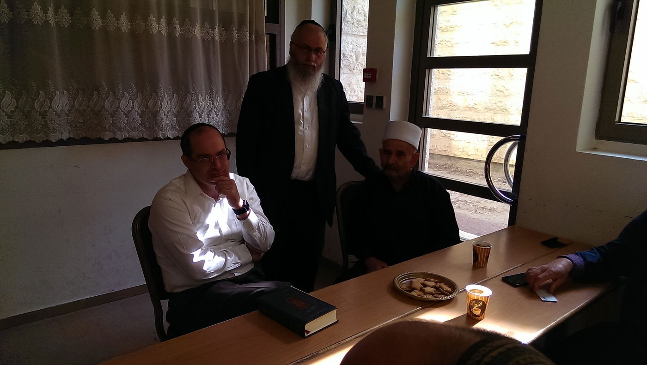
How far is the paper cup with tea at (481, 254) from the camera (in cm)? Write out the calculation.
Edges: (481, 241), (481, 268)
Real size ≈ 11.3 cm
Size in the image = 268 - 241 = 27 px
Focal length ≈ 480 px
Distance = focal length · real size / size in the image = 480 · 11.3 / 27 = 200.9 cm
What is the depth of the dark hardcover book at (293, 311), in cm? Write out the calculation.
Edges: (263, 295), (329, 326)
Real size ≈ 23.0 cm
Size in the image = √((329 - 263)² + (326 - 295)²) = 73 px
Distance = focal length · real size / size in the image = 480 · 23.0 / 73 = 151.2 cm
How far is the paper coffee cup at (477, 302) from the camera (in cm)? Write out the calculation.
Edges: (478, 284), (478, 320)
Real size ≈ 11.7 cm
Size in the image = 320 - 284 = 36 px
Distance = focal length · real size / size in the image = 480 · 11.7 / 36 = 156.0 cm
